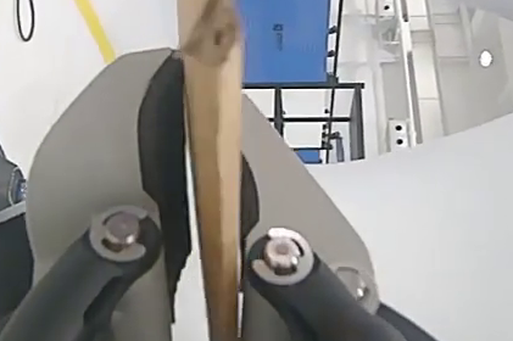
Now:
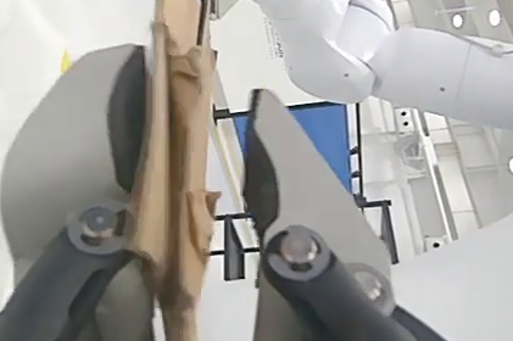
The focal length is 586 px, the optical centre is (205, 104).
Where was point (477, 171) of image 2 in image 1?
[448, 60]
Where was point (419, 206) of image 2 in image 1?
[388, 90]
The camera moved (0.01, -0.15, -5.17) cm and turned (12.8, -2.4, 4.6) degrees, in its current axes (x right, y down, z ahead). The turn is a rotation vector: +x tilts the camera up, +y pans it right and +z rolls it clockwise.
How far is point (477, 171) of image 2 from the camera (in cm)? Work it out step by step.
Same point in image 1: (448, 60)
Lens distortion: small
Without the rotation = (448, 60) rotated by (-12.8, 2.4, -4.6) degrees = (479, 171)
Disparity in x = 479 - 477 = 2 px, too small to triangulate
Depth by eye ≈ 534.3 cm
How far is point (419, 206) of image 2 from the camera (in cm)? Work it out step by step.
Same point in image 1: (388, 90)
Lens distortion: small
Without the rotation = (388, 90) rotated by (-12.8, 2.4, -4.6) degrees = (422, 207)
Disparity in x = 422 - 419 = 3 px, too small to triangulate
Depth by eye ≈ 522.9 cm
